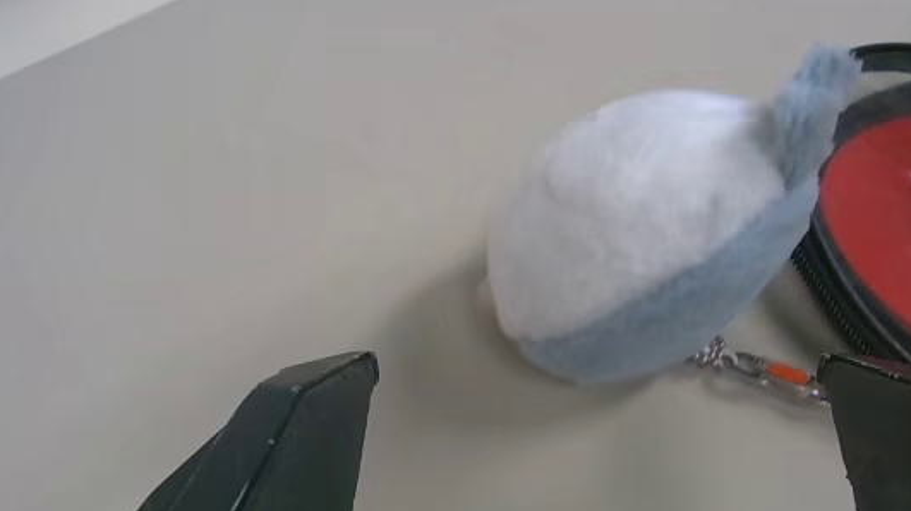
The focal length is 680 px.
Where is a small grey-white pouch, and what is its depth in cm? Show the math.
Position in the image: (657, 237)
Opposite edges: (519, 348), (834, 47)
Size in the image = sqrt((834 - 519)^2 + (348 - 47)^2) = 436 px
True size: about 9.1 cm
Depth = focal length * true size / size in the image = 680 * 9.1 / 436 = 14.2 cm
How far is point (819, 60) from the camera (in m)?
0.132
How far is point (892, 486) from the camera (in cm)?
8.2
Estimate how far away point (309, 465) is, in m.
0.074
